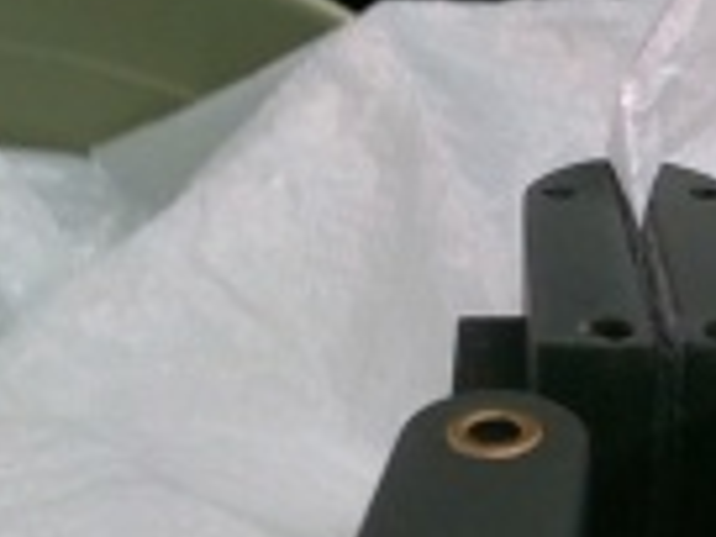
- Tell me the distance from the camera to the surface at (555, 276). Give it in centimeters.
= 9.5
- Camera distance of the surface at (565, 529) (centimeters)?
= 6.6
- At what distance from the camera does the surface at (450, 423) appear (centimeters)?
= 7.7
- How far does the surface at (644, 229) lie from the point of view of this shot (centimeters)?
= 10.8
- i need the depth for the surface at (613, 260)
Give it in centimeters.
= 9.7
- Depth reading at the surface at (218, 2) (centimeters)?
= 24.7
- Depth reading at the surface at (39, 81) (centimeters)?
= 24.6
